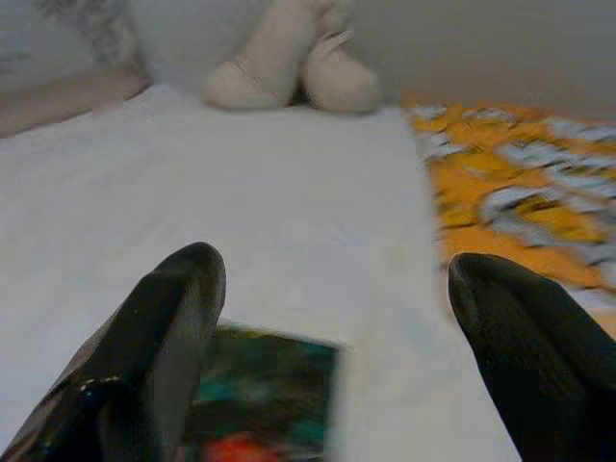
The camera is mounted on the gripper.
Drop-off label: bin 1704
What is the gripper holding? Nothing, its fingers are open
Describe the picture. Two dark gripper fingers are open over a white surface with a dark, colourful flat item near them, an orange and grey patterned item to the right, and what look like the feet of a pale soft toy at the back.
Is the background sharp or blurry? Blurry
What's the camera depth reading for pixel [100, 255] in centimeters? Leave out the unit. 42.8
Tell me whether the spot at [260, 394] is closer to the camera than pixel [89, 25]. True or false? true
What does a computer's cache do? It keeps frequently used data close at hand so it can be reached faster.
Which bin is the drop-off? The drop-off is bin 1704.
